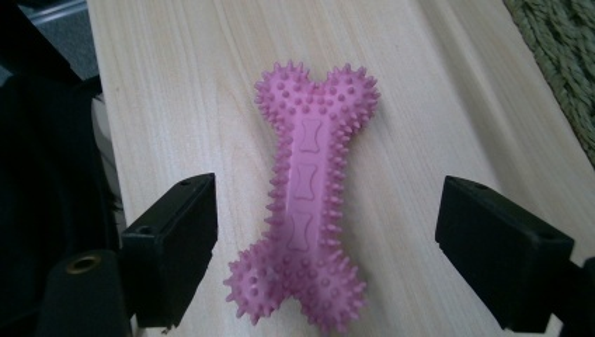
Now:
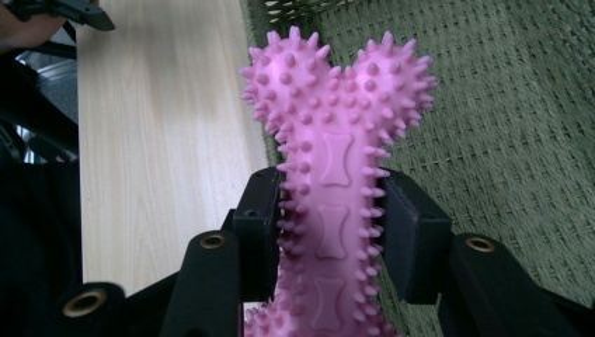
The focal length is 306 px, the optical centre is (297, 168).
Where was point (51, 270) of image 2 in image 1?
[44, 232]
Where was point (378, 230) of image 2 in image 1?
on the gripper
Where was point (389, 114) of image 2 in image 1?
moved
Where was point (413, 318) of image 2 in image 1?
out of view
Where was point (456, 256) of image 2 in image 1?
on the gripper
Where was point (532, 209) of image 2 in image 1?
out of view
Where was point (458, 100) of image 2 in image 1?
out of view
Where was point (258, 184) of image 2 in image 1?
on the gripper
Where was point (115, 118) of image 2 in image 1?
out of view
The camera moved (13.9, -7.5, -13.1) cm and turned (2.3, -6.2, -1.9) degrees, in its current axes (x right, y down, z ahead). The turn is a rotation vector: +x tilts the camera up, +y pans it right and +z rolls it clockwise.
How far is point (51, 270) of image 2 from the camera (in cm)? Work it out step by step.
In image 1: (44, 232)
Lens distortion: small
Without the rotation = (44, 232) rotated by (-2.3, 6.2, 1.9) degrees = (92, 232)
Shift in x = 92 − 51 = 41 px
Pixels from centre = 92 − 297 = -205 px
Depth = (focal length × move right − pixels from centre × move ahead) / shift = (306 × 13.9 − (-205) × (-13.1)) / 41 = (4253.4 − 2685.5) / 41 = 1567.9 / 41 = 38.2 cm
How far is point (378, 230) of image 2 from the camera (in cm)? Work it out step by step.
In image 1: it moves with the camera, so can't triangulate
Depth by eye ≈ 7.8 cm
